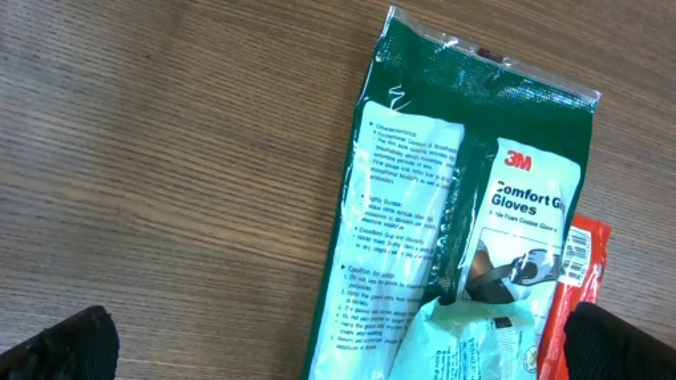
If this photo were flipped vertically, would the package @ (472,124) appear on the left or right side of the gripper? Right
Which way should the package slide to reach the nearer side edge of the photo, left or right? Right
